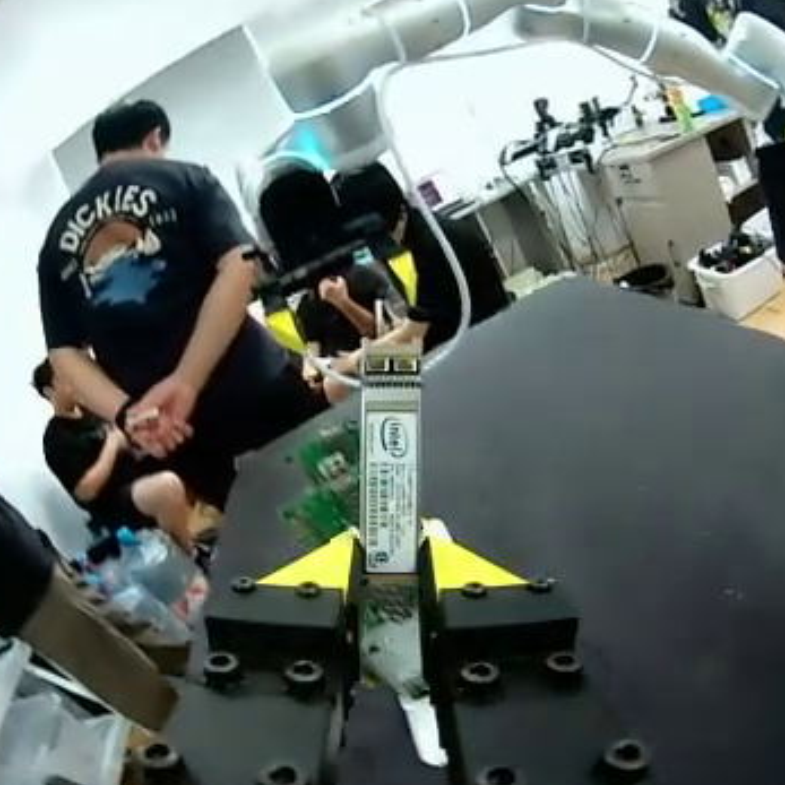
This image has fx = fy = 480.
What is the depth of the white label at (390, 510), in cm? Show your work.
Physical span ~ 3.9 cm
Opposite edges: (390, 410), (390, 573)
Span in the image = 573 - 410 = 163 px
Depth = focal length * physical span / span in the image = 480 * 3.9 / 163 = 11.5 cm
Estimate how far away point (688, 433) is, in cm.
34.9
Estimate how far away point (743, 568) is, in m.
0.218
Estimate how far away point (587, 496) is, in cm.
36.0
